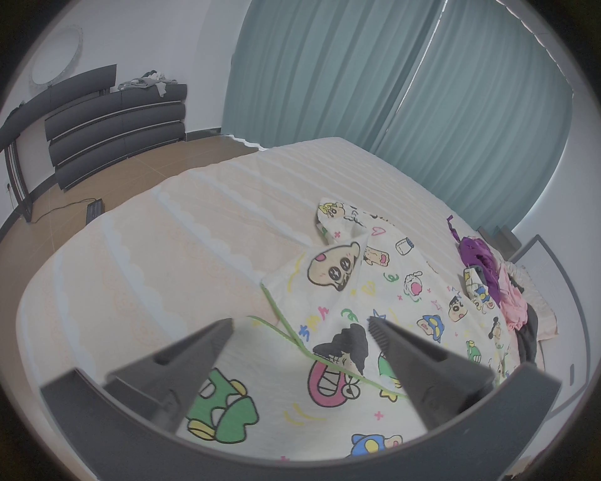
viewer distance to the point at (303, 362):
9.9 cm
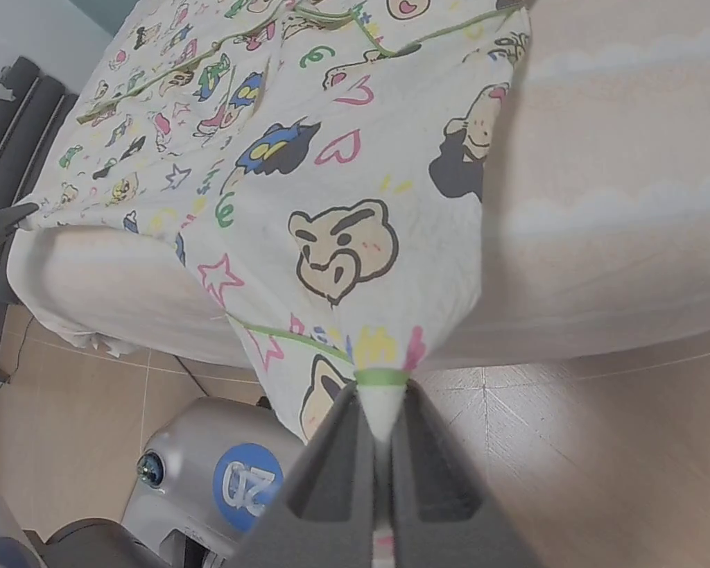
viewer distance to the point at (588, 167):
13.0 cm
